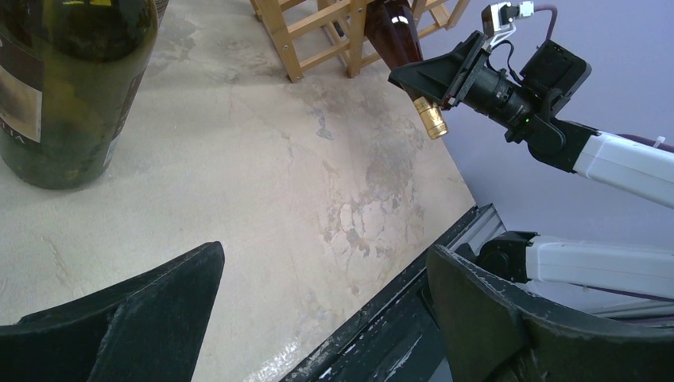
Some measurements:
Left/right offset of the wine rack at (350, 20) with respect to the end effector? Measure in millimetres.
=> 20 mm to the right
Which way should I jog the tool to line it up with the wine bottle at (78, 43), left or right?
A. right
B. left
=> B. left
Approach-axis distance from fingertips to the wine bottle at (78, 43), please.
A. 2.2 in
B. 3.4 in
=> B. 3.4 in
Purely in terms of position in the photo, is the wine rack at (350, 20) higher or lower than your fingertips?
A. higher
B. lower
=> A. higher
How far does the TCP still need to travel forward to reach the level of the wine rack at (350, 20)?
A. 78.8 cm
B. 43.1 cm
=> B. 43.1 cm
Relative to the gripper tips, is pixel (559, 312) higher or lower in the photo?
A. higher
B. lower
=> B. lower
